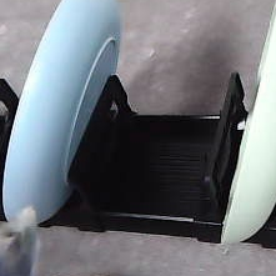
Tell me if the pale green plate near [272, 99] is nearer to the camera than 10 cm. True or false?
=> false
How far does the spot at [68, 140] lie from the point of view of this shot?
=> 39.0 cm
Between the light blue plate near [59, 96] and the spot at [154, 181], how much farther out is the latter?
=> 13.1 cm
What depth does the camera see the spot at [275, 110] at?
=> 28.5 cm
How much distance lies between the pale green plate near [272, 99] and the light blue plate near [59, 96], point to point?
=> 14.1 cm
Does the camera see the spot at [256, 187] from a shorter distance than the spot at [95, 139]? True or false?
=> true
